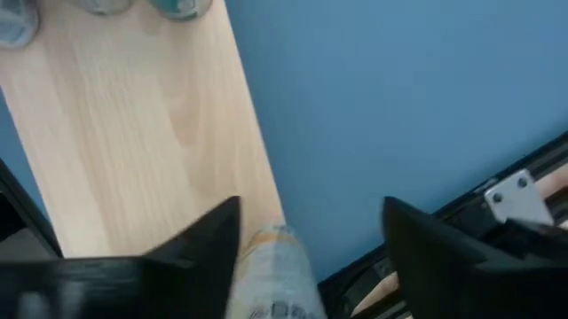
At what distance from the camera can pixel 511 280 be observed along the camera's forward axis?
52 mm

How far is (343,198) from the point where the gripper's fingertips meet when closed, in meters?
0.19

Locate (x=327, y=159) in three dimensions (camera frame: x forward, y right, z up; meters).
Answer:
(0.291, 0.041, -0.001)

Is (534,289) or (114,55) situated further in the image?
(114,55)

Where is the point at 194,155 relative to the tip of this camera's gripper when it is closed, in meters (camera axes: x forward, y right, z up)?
(0.130, -0.088, 0.022)

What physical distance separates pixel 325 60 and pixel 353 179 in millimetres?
123

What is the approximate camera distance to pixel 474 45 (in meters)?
0.29

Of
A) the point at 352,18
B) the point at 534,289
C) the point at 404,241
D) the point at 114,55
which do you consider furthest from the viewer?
the point at 352,18

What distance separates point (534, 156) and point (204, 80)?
33.0 cm

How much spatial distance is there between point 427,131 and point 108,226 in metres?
0.31

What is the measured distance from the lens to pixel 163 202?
240 mm

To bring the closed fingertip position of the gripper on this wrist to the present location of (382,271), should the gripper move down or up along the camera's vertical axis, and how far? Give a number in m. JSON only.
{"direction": "down", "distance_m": 0.094}

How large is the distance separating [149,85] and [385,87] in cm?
22.0

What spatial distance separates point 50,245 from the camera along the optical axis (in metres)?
0.27

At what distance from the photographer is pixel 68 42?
22.8 cm

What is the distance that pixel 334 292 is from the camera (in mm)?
290

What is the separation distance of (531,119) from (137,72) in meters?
0.39

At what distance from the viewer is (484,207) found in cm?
26.1

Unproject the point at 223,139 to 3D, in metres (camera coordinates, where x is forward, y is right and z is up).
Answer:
(0.240, -0.054, 0.017)

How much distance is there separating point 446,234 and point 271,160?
222 mm

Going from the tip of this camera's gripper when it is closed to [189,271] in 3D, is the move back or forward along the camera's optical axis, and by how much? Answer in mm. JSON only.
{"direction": "back", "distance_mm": 50}

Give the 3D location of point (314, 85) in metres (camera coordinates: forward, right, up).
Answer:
(0.285, 0.027, 0.073)

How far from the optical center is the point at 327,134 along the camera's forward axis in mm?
289

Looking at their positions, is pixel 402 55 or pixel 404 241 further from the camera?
pixel 402 55

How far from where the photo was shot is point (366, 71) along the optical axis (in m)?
0.29

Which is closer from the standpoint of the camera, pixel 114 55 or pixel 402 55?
pixel 114 55

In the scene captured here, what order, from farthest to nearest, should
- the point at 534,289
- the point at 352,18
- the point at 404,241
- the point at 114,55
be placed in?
the point at 352,18 > the point at 114,55 > the point at 404,241 > the point at 534,289
